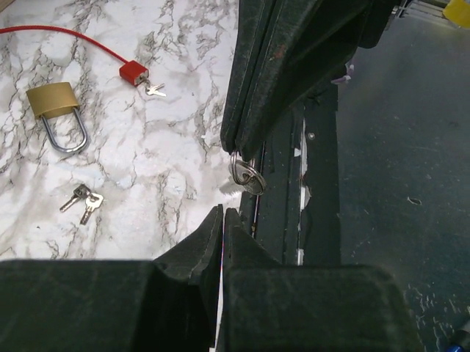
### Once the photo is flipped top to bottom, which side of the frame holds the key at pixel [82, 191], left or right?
left

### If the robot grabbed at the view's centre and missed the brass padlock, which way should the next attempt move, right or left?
left

